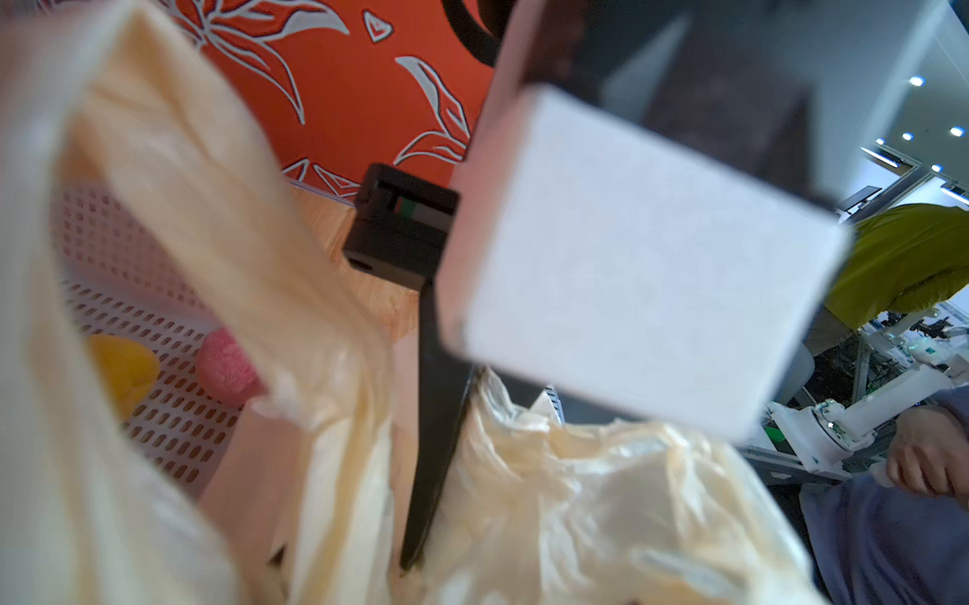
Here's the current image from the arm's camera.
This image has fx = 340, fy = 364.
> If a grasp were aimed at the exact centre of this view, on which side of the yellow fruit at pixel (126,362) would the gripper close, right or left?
right
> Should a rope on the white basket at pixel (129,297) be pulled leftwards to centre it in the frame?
no
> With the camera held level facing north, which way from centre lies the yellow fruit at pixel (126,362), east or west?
west
